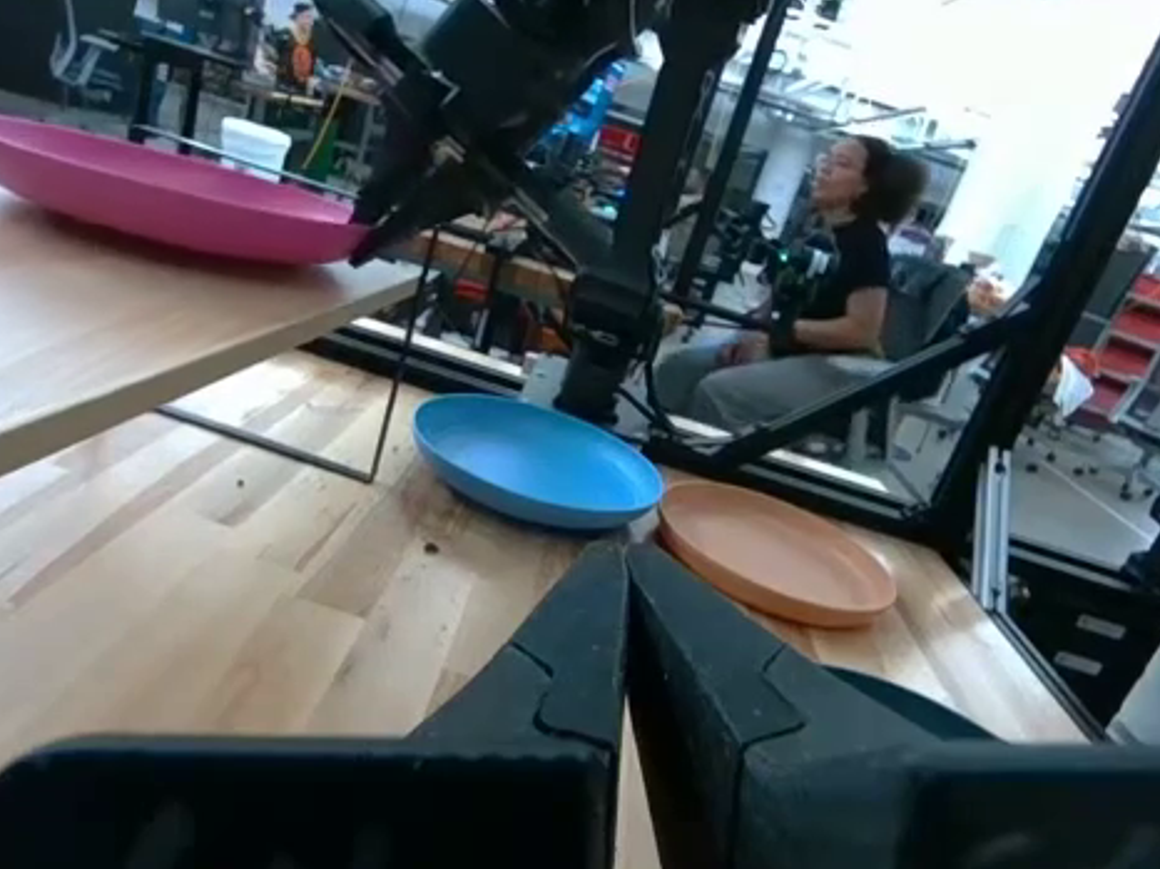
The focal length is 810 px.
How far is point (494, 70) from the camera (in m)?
0.372
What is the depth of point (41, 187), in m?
0.321
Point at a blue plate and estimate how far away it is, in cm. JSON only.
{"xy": [521, 459], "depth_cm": 65.0}
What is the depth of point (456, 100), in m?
0.377
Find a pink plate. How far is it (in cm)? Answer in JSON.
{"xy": [158, 195], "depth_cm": 31.9}
